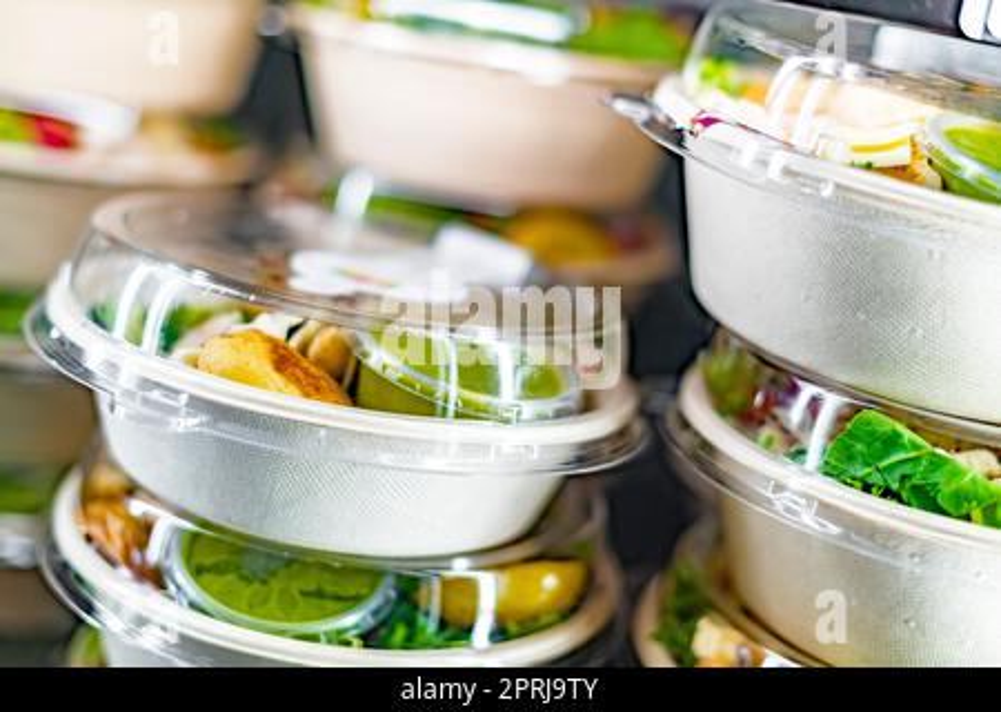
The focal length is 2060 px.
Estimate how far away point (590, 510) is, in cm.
71.2
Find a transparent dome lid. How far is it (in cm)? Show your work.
Position in the image: (332, 312)
Edges: (61, 277), (621, 352)
Apparent size = √((621 - 61)² + (352 - 277)²) = 565 px
Actual size ≈ 17.8 cm
Depth = focal length · actual size / apparent size = 2060 · 17.8 / 565 = 64.9 cm
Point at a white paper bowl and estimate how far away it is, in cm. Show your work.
Position in the image: (328, 455)
Edges: (38, 348), (630, 455)
Apparent size = √((630 - 38)² + (455 - 348)²) = 602 px
Actual size ≈ 18.2 cm
Depth = focal length · actual size / apparent size = 2060 · 18.2 / 602 = 62.3 cm
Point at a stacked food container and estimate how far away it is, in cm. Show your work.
Position in the image: (328, 446)
Edges: (34, 343), (599, 535)
Apparent size = √((599 - 34)² + (535 - 343)²) = 597 px
Actual size ≈ 18.4 cm
Depth = focal length · actual size / apparent size = 2060 · 18.4 / 597 = 63.5 cm
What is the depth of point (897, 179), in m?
0.583
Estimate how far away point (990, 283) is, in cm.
57.9
